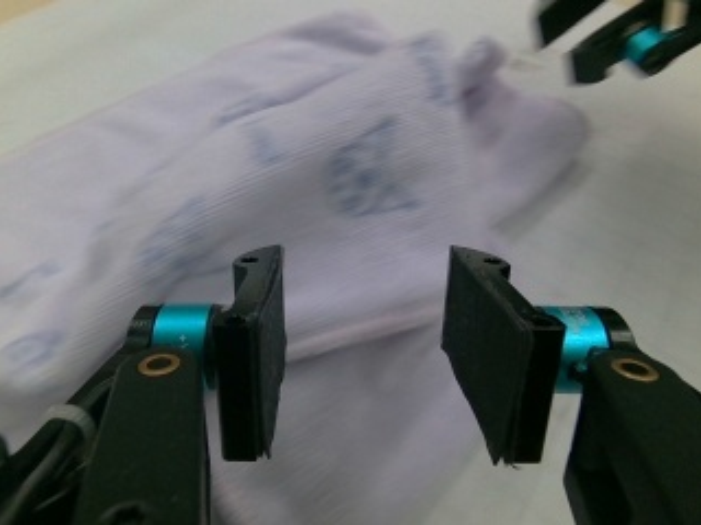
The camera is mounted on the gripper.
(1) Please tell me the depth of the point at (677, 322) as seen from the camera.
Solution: 9.2 in
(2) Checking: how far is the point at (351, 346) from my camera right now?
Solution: 7.9 in
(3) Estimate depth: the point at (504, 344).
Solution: 3.2 in
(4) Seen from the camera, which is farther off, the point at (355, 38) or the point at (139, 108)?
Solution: the point at (355, 38)
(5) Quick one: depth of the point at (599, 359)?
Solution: 2.9 in
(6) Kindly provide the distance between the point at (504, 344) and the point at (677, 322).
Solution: 7.9 in
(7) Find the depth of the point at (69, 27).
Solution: 12.3 in
